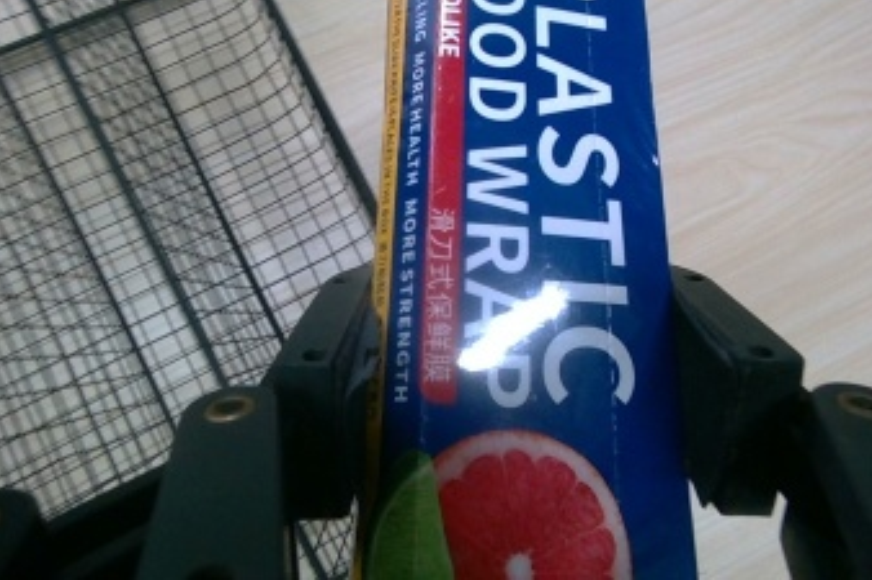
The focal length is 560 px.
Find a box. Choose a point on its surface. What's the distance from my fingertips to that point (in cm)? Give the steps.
Where the fingertips would meet: at (507, 308), depth: about 11.4 cm
Box: at (530, 485), depth: about 7.8 cm
Ahead = object depth - fingertip depth = 7.8 - 11.4 = -3.6 cm
Right of the fingertips: about 0.0 cm
Down from the fingertips: about 2.2 cm
Total distance = sqrt(ahead^2 + right^2 + down^2) = sqrt((-3.6)^2 + 0.0^2 + 2.2^2) = 4.2 cm
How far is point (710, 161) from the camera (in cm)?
35.9
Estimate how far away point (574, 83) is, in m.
0.100
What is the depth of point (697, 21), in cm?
36.6
